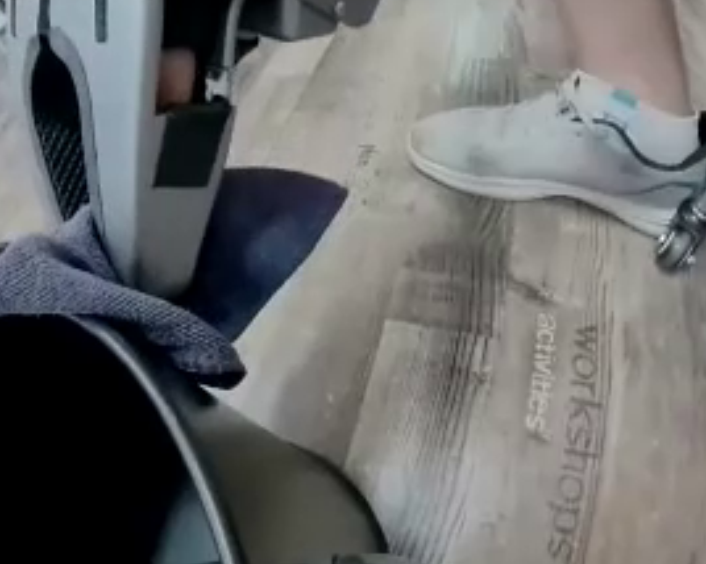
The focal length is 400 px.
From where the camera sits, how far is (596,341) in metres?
0.32

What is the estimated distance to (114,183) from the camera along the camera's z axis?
3.71 inches

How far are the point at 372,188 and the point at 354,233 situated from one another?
0.06 metres

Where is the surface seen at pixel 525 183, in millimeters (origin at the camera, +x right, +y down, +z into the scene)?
(174, -103, 399)

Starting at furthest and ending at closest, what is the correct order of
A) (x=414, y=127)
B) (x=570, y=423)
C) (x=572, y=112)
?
(x=414, y=127), (x=572, y=112), (x=570, y=423)

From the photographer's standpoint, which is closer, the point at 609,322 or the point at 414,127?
the point at 609,322

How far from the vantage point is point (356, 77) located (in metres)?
0.58

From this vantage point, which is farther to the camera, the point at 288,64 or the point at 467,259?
the point at 288,64

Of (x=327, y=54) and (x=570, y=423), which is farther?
(x=327, y=54)

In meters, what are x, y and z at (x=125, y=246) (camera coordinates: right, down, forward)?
(-0.064, -0.012, 0.103)

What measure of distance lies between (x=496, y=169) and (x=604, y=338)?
0.19m

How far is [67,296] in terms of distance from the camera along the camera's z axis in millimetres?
97

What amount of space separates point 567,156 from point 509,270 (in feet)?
0.39

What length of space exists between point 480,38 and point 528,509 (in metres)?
0.65

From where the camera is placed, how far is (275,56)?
0.66 metres

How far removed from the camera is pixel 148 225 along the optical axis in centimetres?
10.2

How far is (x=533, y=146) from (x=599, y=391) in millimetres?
229

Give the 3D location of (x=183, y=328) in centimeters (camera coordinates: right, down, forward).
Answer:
(-5.1, 1.3, 11.2)

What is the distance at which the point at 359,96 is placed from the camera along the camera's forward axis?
0.55 meters

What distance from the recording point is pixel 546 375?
31.1 centimetres

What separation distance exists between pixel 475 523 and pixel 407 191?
33.2 centimetres

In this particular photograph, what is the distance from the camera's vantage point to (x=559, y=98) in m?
0.34

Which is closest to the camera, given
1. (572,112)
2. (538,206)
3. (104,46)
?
(104,46)
